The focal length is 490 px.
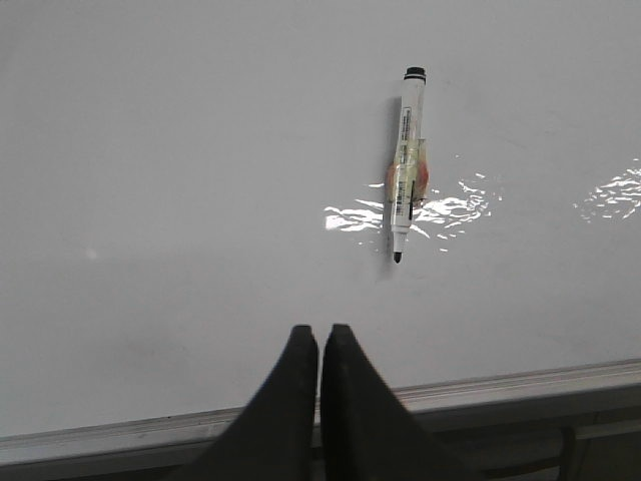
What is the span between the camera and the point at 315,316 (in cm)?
35.5

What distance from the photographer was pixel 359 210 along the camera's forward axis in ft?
1.181

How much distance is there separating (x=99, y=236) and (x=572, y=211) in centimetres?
34.2

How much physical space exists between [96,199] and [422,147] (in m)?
0.235

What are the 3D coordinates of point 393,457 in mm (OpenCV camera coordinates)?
(10, 31, 66)

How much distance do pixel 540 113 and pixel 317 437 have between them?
0.338 metres

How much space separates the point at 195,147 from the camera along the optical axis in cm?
35.8

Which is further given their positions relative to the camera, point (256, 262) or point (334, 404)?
point (256, 262)

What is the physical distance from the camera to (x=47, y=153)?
353 millimetres

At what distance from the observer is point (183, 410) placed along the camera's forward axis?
349 millimetres

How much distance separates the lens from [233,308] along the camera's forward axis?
0.353m

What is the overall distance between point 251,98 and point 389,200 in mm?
125

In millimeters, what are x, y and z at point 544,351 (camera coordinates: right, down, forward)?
(162, 95, 361)

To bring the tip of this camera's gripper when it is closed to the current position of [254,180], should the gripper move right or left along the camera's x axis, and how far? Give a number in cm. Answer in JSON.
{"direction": "left", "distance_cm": 4.8}

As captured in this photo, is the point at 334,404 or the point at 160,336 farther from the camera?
the point at 160,336

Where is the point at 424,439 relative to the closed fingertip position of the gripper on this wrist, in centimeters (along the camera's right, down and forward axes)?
(1.5, -0.2, -4.5)

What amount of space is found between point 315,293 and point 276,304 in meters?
0.029

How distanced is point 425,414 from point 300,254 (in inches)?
5.64

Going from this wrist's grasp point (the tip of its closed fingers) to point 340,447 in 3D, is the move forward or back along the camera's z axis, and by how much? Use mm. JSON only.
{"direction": "back", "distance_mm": 39}

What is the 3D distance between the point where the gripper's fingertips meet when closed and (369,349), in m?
0.249

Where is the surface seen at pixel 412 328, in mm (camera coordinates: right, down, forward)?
(66, 78, 358)

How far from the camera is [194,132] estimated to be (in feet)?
1.176

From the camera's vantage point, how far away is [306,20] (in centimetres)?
36.6

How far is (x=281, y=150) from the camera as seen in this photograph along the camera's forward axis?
0.360 metres

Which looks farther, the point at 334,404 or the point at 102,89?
the point at 102,89
